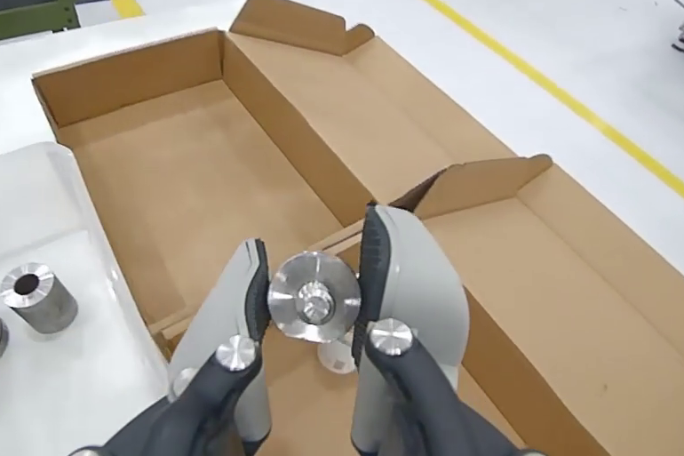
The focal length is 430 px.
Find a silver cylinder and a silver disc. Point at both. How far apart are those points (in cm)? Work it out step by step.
Silver cylinder: pixel (34, 292), depth ≈ 31.0 cm
Silver disc: pixel (314, 292), depth ≈ 11.3 cm
Difference in the image plane ≈ 21.7 cm
Depth difference = 31.0 - 11.3 = 19.7 cm
Distance = √(difference in the image plane² + depth difference²) = √(21.7² + 19.7²) = 29.3 cm
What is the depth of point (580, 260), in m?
0.451
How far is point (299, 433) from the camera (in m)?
0.322
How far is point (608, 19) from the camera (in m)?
2.460
